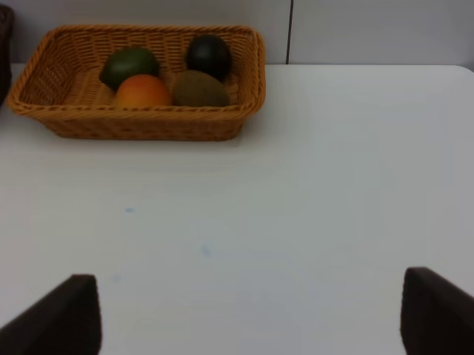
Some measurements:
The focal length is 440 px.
The orange basket @ [141, 122]: how far in front of the fingers, along the direction the hand points? I need it in centimeters.
About 35.3 centimeters.
